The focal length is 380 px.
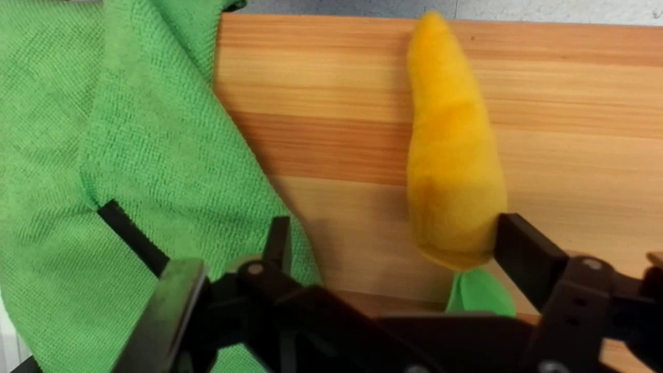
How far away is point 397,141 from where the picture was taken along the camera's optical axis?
7.80 inches

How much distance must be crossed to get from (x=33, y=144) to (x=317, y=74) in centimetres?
16.5

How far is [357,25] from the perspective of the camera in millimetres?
189

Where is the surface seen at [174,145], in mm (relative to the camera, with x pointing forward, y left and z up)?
(193, 79, 21)

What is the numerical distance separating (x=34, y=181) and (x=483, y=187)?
240 mm

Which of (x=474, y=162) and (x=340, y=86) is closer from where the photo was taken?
(x=474, y=162)

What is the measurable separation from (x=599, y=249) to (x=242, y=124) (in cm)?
19.8

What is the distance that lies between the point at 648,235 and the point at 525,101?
91mm

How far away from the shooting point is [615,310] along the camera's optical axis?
11.3 cm

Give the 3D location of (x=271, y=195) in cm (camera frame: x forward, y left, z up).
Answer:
(19.2, 3.0, -0.4)

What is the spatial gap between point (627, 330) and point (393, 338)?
0.087 m

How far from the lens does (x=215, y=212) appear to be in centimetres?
19.6

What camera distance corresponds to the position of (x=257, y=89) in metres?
0.204

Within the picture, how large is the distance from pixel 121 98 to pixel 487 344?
0.192m

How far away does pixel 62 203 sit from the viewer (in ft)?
0.700

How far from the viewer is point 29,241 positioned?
0.728 ft

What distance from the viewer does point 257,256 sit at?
0.201 m

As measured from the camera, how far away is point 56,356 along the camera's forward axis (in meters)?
0.226

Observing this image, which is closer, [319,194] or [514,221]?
[514,221]

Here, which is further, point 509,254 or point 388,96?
point 388,96

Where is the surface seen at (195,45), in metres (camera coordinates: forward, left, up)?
(0.197, 0.070, 0.073)
